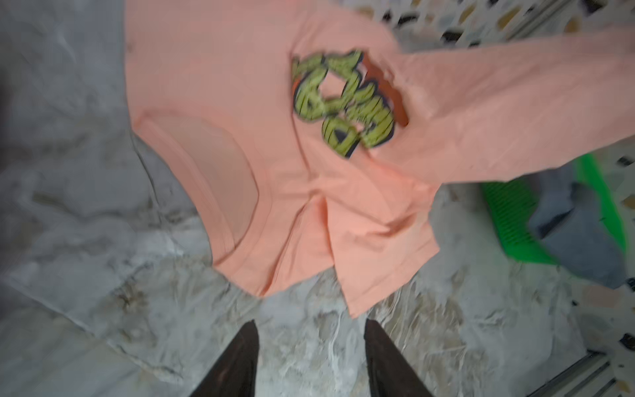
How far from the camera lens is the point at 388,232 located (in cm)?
34.1

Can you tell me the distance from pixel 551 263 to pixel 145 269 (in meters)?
0.608

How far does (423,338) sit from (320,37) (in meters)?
0.488

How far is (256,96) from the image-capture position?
0.320 meters

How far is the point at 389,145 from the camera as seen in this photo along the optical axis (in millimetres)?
327

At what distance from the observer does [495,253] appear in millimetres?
422

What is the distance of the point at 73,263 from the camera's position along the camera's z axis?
0.206 metres

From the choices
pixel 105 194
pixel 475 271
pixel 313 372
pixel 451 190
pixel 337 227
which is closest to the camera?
pixel 105 194

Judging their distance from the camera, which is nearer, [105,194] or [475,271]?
[105,194]

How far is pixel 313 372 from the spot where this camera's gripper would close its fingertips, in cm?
20.7

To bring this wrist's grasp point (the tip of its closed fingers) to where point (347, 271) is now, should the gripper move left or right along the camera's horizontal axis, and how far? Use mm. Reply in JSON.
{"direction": "right", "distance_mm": 46}

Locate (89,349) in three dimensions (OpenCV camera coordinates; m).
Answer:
(-0.198, 0.117, 0.196)

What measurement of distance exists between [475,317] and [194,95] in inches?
20.60

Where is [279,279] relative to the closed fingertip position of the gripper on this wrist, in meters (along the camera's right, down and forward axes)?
(-0.040, 0.030, 0.175)

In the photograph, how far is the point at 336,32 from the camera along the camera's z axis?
41.7 cm

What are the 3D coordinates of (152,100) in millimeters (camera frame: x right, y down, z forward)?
(-193, -120, 267)

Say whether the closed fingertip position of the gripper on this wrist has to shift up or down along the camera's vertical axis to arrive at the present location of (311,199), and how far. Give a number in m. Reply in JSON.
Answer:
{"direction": "up", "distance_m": 0.061}

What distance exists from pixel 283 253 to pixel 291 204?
0.060m

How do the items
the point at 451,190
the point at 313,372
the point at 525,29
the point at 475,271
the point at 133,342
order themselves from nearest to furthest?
the point at 133,342
the point at 313,372
the point at 475,271
the point at 451,190
the point at 525,29

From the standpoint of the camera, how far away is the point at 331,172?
1.091 ft

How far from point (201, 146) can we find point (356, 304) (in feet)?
0.897

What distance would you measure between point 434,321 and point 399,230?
0.135m

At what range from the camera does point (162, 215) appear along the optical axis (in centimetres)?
24.1

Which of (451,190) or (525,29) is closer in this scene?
(451,190)

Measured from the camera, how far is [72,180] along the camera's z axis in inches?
8.70

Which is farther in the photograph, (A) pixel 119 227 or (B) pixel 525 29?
(B) pixel 525 29

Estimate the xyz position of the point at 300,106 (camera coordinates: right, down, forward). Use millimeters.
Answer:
(-19, -140, 330)
